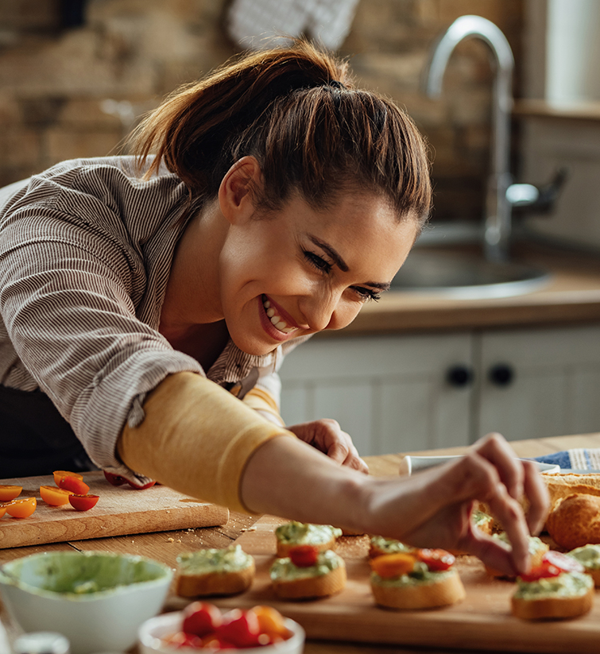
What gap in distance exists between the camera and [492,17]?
10.4 ft

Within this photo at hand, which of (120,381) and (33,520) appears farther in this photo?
(33,520)

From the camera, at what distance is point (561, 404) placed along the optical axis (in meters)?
2.55

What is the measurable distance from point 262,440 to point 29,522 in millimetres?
415

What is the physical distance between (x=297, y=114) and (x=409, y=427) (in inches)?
53.9

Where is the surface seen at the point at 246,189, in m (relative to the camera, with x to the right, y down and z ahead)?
(-0.07, -0.17, 1.22)

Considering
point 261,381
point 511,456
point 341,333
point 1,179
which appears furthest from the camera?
point 1,179

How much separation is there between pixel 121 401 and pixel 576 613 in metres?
0.47

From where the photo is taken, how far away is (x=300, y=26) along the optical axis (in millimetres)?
2940

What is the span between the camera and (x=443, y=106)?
3206mm

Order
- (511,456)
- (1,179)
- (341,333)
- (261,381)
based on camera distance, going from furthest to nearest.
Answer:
1. (1,179)
2. (341,333)
3. (261,381)
4. (511,456)

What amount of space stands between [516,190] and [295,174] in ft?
6.37

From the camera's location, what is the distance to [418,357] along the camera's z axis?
2397mm

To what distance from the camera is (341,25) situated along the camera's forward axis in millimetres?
2984

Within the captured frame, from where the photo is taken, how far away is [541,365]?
2.50 meters

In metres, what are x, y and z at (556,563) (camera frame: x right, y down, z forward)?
(0.25, 0.23, 0.95)

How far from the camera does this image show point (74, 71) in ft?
9.20

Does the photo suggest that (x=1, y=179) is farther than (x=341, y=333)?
Yes

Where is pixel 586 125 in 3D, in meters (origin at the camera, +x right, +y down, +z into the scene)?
(0.90, -0.63, 2.99)

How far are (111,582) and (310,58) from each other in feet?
2.55

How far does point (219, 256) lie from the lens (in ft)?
4.18

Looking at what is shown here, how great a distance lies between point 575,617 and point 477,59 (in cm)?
260

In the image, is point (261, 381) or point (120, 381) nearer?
point (120, 381)
